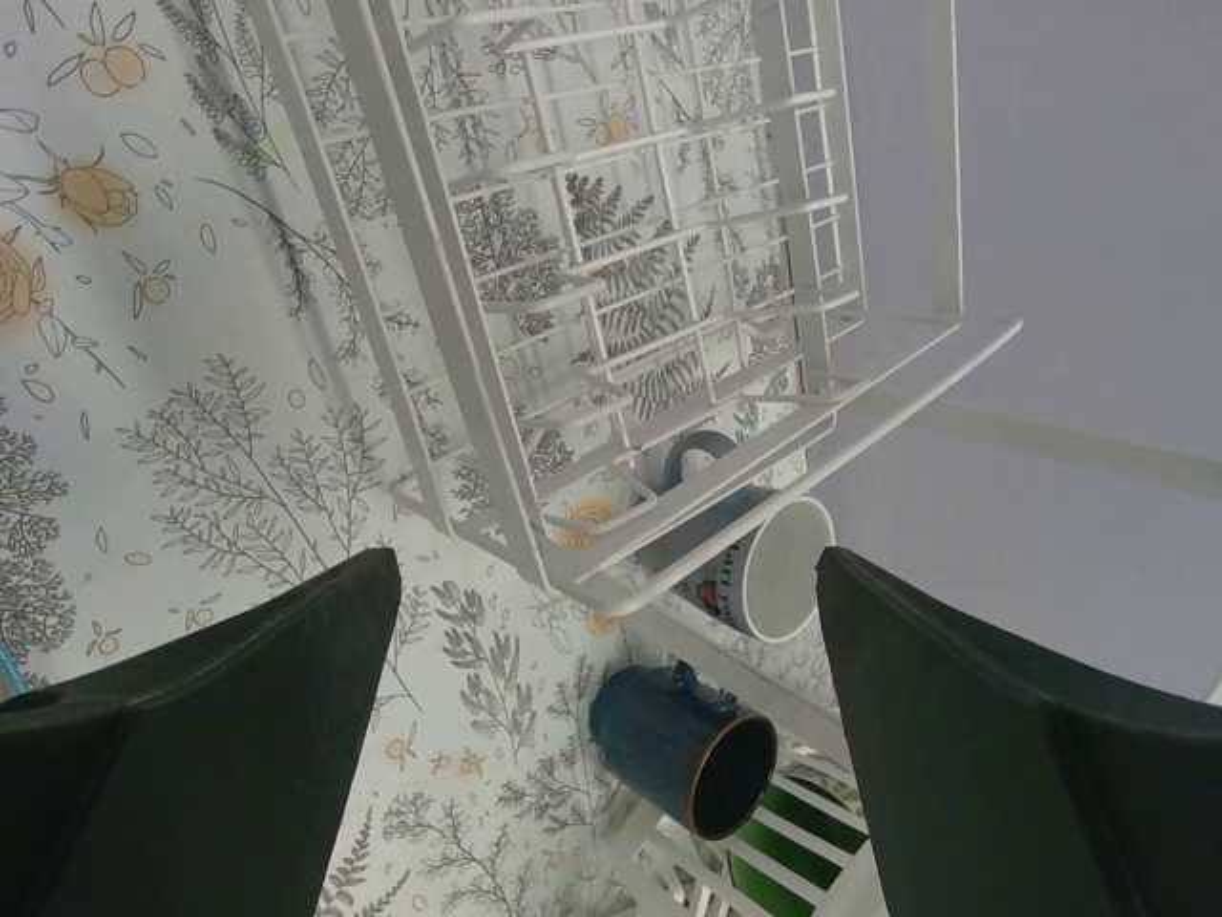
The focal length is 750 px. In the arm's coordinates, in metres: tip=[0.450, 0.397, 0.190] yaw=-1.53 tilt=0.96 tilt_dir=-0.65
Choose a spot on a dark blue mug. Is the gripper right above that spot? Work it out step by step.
Dark blue mug: at (680, 740)
Where the gripper would land: (300, 456)
Gap right in the picture ≈ 0.141 m
Gap up in the picture ≈ -0.142 m
Picture right, in the arm's axes = (cos(yaw), sin(yaw)) = (cos(-1.53), sin(-1.53)) = (0.041, -0.999)
Picture up, in the arm's axes = (-sin(yaw), cos(yaw)) = (0.999, 0.041)
Move = gap right × picture right + gap up × picture up = 0.141 × (0.041, -0.999) + (-0.142) × (0.999, 0.041) = (-0.136, -0.147) m
New position = tip + move = (0.450, 0.397) + (-0.136, -0.147) = (0.314, 0.250) m
Length of the move = √((-0.136)² + (-0.147)²) = 0.200 m
Lined up (within 0.02 m)? 0.200 ≥ 0.02, so no
